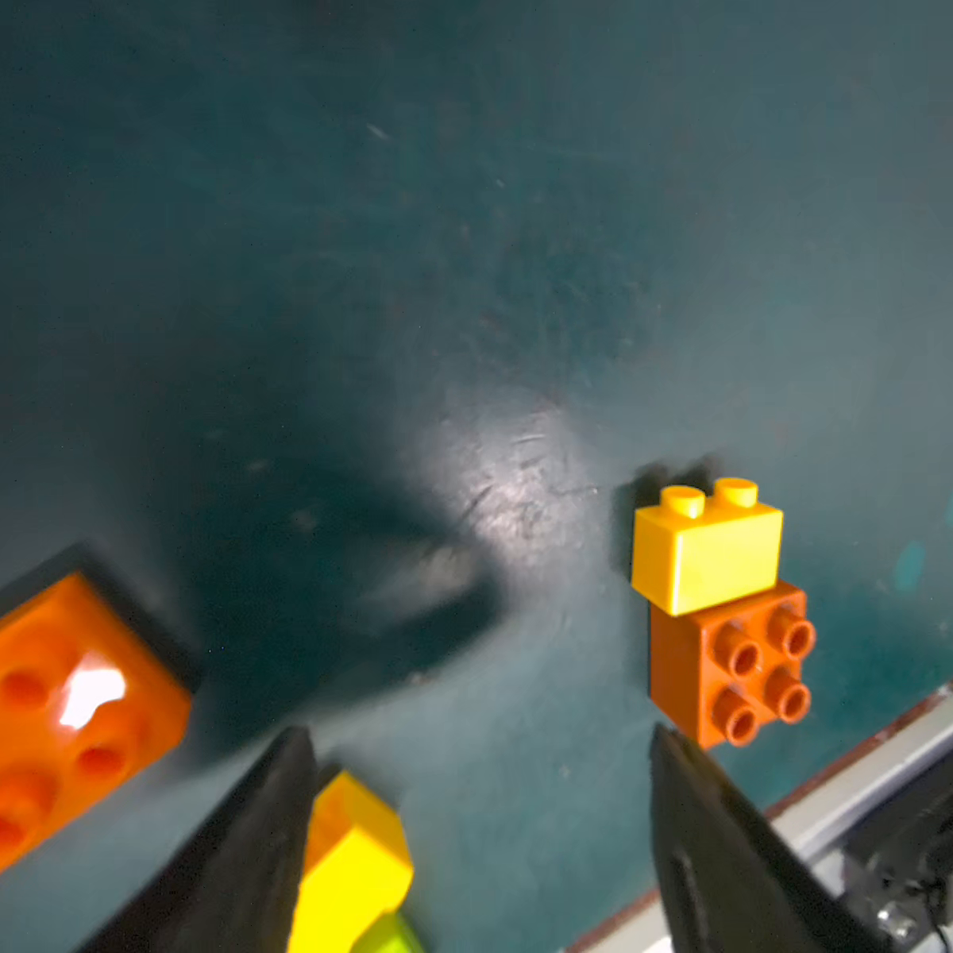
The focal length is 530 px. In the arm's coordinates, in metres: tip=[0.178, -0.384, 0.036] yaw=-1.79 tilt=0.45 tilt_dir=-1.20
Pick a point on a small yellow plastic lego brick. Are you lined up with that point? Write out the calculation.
Small yellow plastic lego brick: pixel (355, 860)
Spot straight below the gripper: (444, 680)
Gap right in the image ≈ -0.023 m
Gap up in the image ≈ -0.022 m
Image right, in the arm's axes = (cos(yaw), sin(yaw)) = (cos(-1.79), sin(-1.79)) = (-0.217, -0.976)
Image up, in the arm's axes = (-sin(yaw), cos(yaw)) = (0.976, -0.217)
Move = gap right × image right + gap up × image up = -0.023 × (-0.217, -0.976) + (-0.022) × (0.976, -0.217) = (-0.016, 0.027) m
Target = tip + move = (0.178, -0.384) + (-0.016, 0.027) = (0.162, -0.357) m
Length of the move = √((-0.016)² + 0.027²) = 0.031 m
Lined up (within 0.02 m)? 0.031 ≥ 0.02, so no
